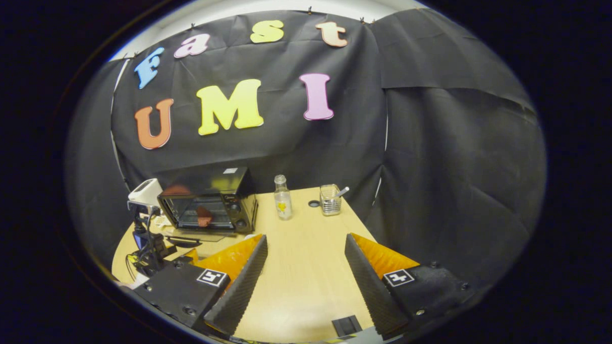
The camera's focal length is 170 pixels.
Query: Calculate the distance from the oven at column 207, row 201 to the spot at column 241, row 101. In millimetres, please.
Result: 587 millimeters
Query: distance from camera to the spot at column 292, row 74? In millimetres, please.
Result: 707 millimeters
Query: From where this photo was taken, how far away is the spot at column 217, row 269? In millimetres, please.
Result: 75 millimeters
